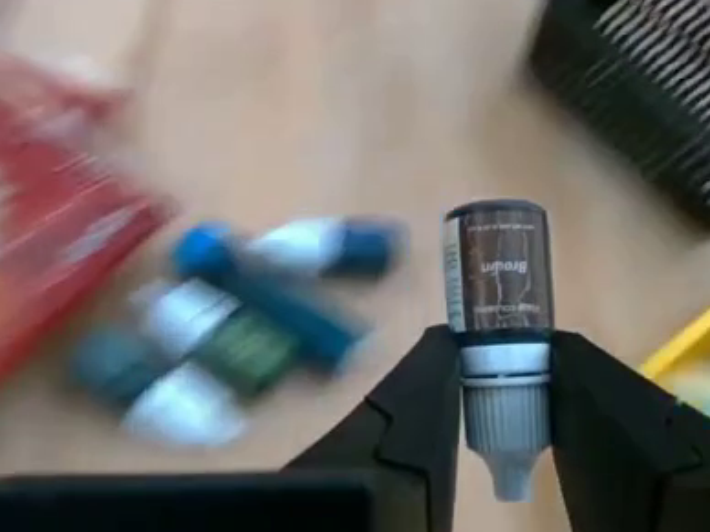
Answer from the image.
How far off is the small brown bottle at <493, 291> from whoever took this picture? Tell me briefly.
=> Approximately 3.8 inches.
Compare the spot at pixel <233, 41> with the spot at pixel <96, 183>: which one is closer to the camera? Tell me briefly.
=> The spot at pixel <96, 183> is closest.
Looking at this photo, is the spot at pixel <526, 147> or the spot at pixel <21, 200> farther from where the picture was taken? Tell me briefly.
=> It would be the spot at pixel <526, 147>.
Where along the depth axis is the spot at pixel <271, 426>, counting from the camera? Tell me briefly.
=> 7.4 inches.
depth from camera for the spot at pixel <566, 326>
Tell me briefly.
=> Roughly 9.1 inches.
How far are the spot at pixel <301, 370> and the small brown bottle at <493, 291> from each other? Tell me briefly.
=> Just about 4.5 inches.
